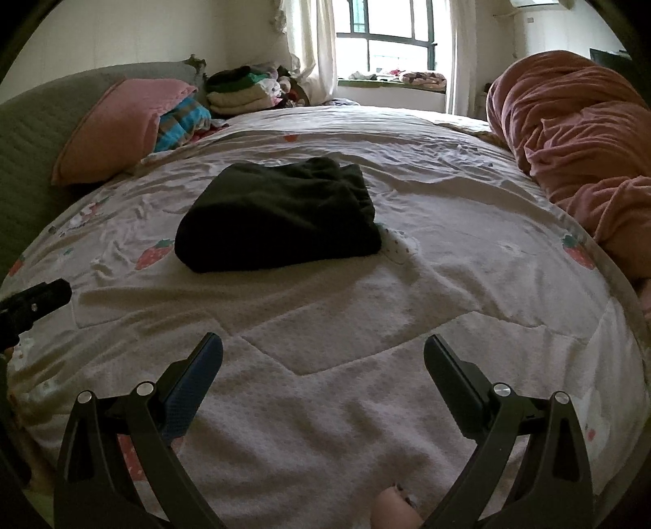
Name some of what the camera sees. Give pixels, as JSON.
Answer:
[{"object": "heaped pink blanket", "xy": [578, 122]}, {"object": "window", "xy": [391, 36]}, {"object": "pink pillow", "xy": [117, 130]}, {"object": "grey headboard", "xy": [36, 134]}]

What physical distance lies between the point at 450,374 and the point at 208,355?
0.319 feet

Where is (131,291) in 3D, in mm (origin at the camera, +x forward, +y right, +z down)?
(198, -197, 25)

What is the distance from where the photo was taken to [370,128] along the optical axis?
0.762 m

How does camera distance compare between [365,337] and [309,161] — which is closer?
[365,337]

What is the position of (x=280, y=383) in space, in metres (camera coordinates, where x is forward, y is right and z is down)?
(0.135, -0.026, 0.069)

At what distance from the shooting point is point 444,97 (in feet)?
7.047

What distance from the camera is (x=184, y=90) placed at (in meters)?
0.751

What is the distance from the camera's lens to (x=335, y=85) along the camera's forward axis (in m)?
2.022

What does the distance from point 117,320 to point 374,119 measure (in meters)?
1.138

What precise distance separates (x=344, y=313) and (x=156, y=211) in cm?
40.0

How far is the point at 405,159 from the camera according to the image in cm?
46.8

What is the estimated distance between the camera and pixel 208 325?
0.560 ft

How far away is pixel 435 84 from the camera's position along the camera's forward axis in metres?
2.061

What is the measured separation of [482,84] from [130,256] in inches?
135.69

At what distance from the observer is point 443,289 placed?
0.592ft

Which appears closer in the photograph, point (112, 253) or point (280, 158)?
point (112, 253)

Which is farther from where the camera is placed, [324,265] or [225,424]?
[324,265]
